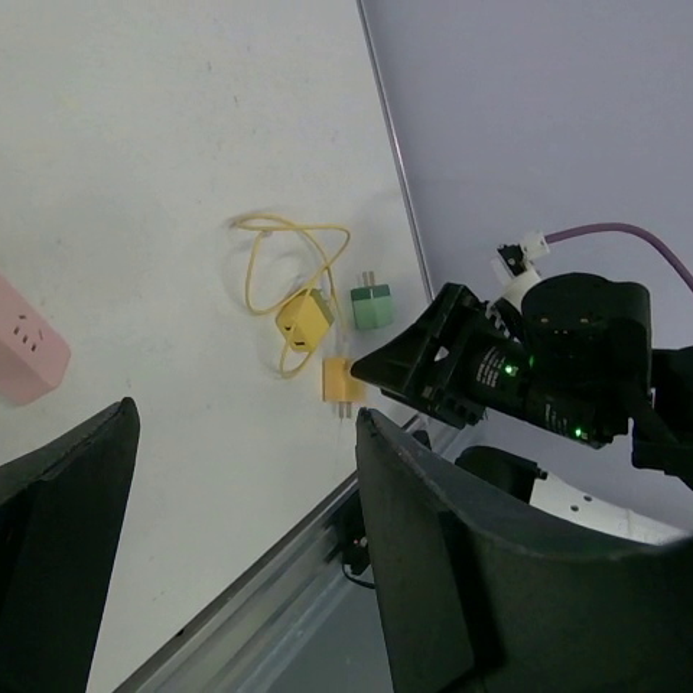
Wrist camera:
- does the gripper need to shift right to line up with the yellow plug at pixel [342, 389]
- Yes.
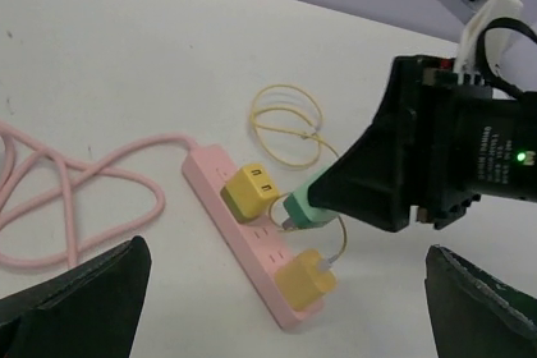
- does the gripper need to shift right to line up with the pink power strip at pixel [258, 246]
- No.
